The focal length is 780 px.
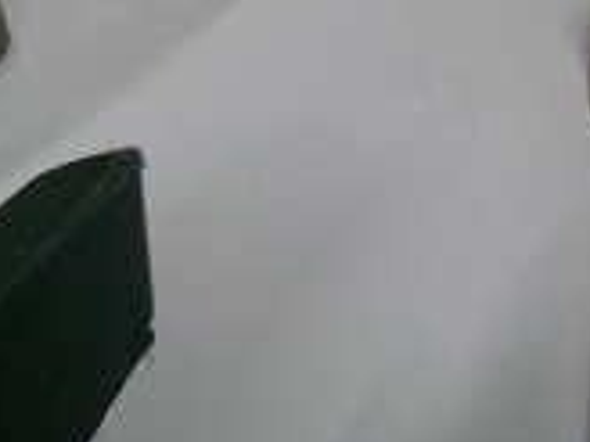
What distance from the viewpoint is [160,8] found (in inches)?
8.73

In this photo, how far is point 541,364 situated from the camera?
0.522 feet

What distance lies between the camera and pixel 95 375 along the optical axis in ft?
0.293

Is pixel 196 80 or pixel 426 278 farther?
pixel 196 80

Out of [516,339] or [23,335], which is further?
[516,339]

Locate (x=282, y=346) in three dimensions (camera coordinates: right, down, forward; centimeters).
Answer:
(-0.2, 2.5, 16.1)

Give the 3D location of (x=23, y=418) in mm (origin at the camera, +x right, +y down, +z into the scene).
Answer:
(-24, 17, 75)

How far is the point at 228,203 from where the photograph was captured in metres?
0.183

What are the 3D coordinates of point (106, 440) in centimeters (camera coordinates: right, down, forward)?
(-3.3, 3.9, 15.0)

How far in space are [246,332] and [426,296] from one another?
0.127 ft

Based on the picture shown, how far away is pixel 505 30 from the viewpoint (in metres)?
0.222

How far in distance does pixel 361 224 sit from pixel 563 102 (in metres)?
0.071

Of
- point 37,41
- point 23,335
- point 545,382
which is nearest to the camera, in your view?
point 23,335

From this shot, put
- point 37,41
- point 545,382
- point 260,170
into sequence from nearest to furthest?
point 545,382 < point 260,170 < point 37,41

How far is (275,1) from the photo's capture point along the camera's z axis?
225 millimetres

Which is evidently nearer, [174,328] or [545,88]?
[174,328]

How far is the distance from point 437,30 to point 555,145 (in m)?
0.051

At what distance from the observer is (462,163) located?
0.627 ft

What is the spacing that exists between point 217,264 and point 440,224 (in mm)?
51

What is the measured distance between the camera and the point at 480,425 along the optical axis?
0.498 ft

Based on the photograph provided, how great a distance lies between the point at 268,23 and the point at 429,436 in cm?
12.3

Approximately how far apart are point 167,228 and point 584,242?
3.76 inches

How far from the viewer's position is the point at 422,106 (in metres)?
0.202
